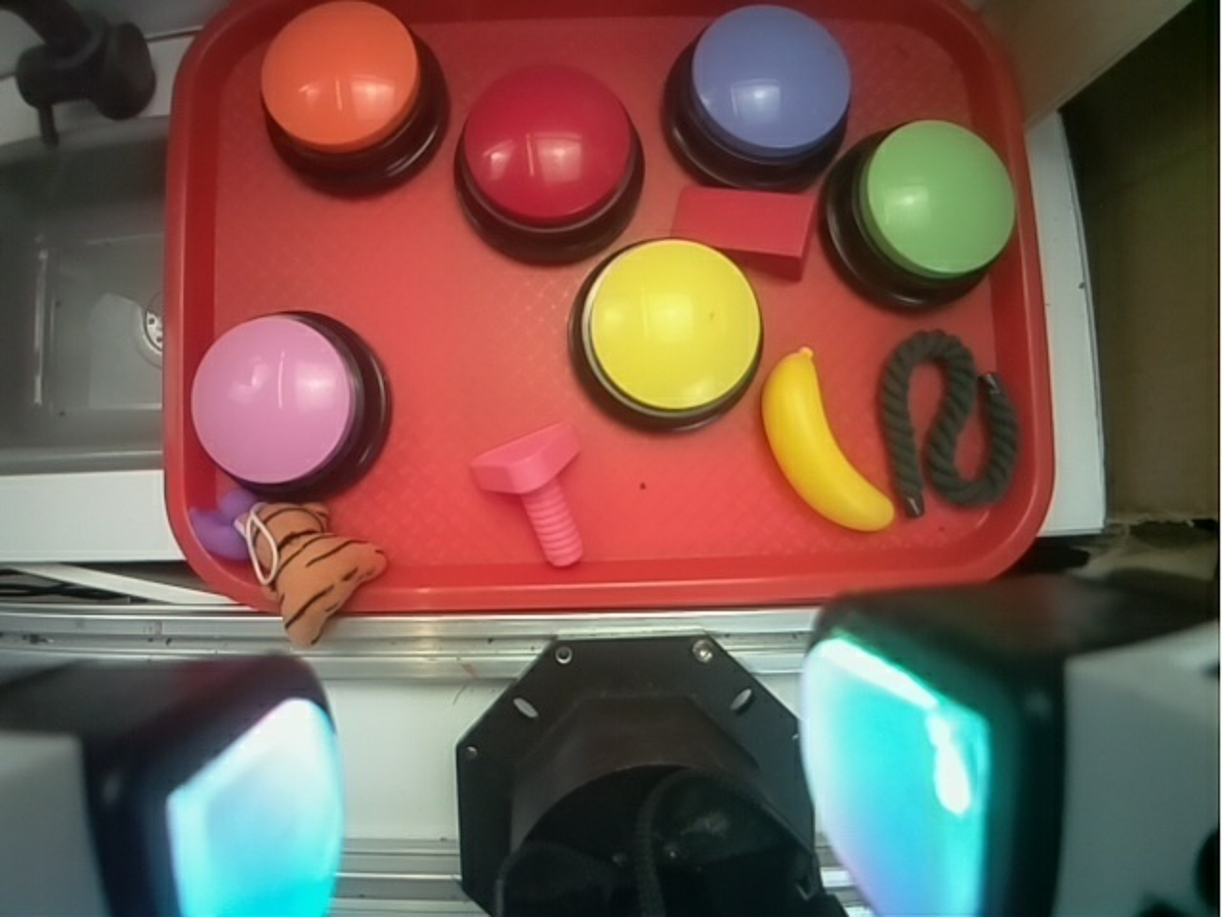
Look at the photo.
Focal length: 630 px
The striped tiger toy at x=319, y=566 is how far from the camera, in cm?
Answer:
26.3 cm
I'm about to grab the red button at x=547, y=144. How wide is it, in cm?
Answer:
7.5 cm
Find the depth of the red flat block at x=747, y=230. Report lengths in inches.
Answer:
11.0 in
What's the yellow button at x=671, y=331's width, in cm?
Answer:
7.9 cm
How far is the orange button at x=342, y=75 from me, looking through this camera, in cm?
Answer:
25.7 cm
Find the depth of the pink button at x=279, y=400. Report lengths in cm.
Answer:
25.5 cm
